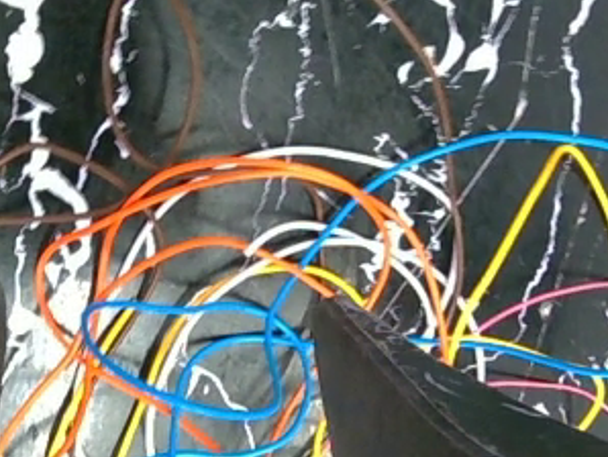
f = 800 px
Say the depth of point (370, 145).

It's 228 millimeters away.

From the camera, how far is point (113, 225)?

195 millimeters.

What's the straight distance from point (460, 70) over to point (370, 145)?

approx 34 millimeters

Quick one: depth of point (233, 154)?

The depth is 214 millimeters.

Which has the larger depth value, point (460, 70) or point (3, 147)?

Point (460, 70) is farther.

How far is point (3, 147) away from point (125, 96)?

roughly 34 millimeters

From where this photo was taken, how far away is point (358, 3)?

Depth: 217 millimeters.

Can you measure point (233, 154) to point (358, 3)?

Estimated: 53 millimeters.

